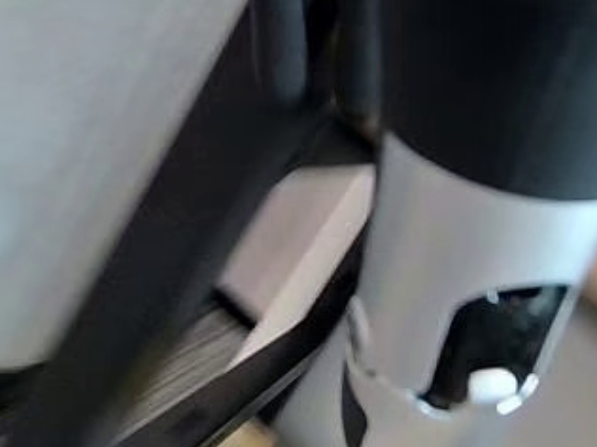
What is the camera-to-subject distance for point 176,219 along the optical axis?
0.169 meters

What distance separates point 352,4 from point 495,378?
0.083m

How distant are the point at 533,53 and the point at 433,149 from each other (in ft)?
0.060

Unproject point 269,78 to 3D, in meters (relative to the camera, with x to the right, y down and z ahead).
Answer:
(-0.007, -0.036, 0.143)

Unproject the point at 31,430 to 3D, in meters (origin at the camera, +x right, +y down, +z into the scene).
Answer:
(-0.087, 0.068, 0.200)

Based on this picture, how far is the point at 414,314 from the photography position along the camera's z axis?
9.5 cm

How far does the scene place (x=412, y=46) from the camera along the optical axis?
0.236ft

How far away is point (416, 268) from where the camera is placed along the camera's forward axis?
0.090 meters

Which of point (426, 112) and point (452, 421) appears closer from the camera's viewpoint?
point (426, 112)

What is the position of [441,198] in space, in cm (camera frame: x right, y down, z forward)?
(2.0, -0.3, 8.1)

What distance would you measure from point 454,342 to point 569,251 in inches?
0.93

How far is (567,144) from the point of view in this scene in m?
0.069

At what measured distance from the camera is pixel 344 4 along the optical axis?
0.437 ft

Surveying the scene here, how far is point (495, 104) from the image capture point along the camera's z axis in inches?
2.69

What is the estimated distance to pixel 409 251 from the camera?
9.0 cm

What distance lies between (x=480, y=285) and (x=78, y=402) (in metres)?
0.149

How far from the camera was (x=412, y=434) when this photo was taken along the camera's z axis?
4.38 inches

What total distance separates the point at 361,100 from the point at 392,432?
7.3 cm
